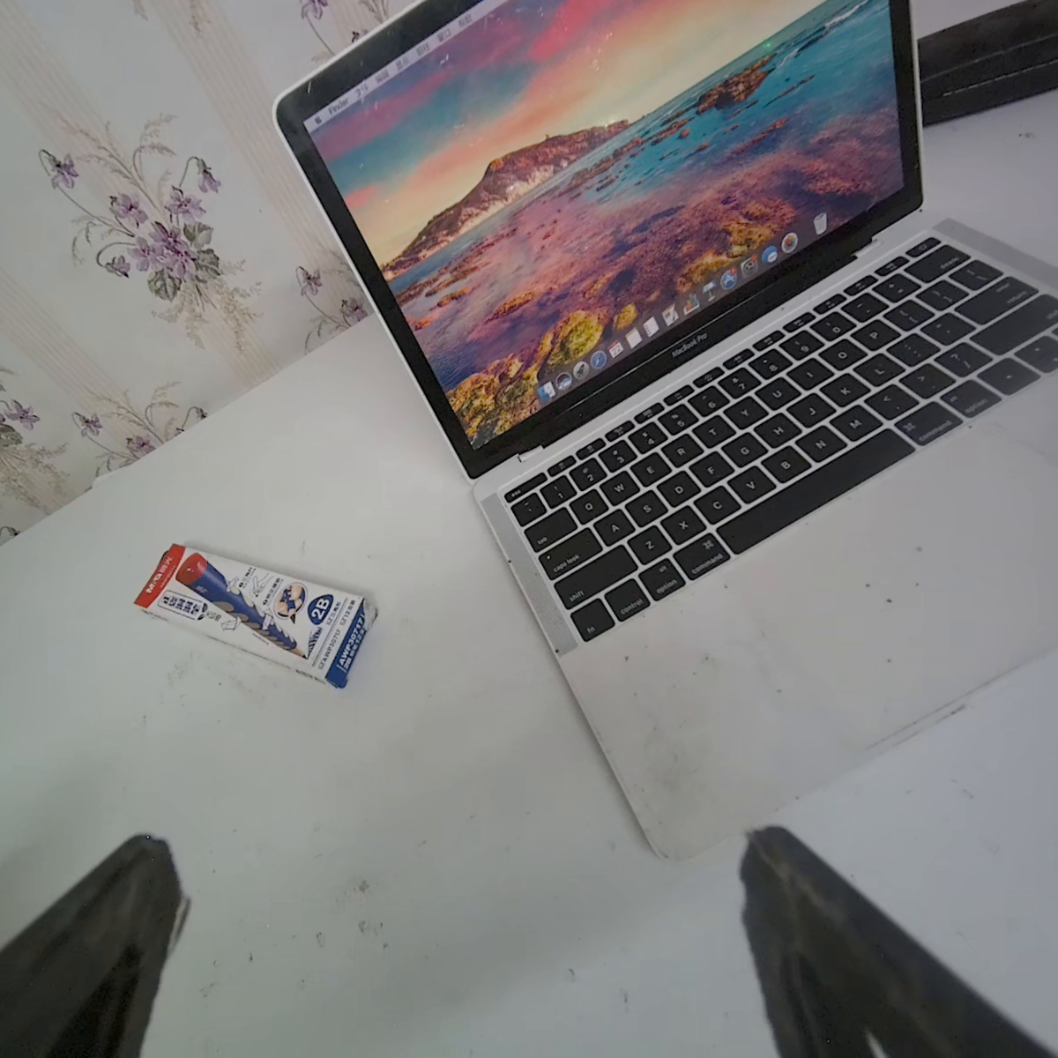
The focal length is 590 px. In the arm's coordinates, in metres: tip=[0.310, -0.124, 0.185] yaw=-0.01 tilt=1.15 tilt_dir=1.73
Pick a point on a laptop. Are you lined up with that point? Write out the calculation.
Laptop: pixel (743, 372)
Going straight down, the gripper lands at: (624, 939)
Gap right in the picture ≈ 0.109 m
Gap up in the picture ≈ 0.245 m
Picture right, in the arm's axes = (cos(yaw), sin(yaw)) = (cos(-0.01), sin(-0.01)) = (1.000, -0.010)
Picture up, in the arm's axes = (-sin(yaw), cos(yaw)) = (0.010, 1.000)
Move = gap right × picture right + gap up × picture up = 0.109 × (1.000, -0.010) + 0.245 × (0.010, 1.000) = (0.111, 0.244) m
Target = tip + move = (0.310, -0.124) + (0.111, 0.244) = (0.421, 0.120) m
Distance to move = √(0.111² + 0.244²) = 0.268 m
Lined up (within 0.02 m)? 0.268 ≥ 0.02, so no
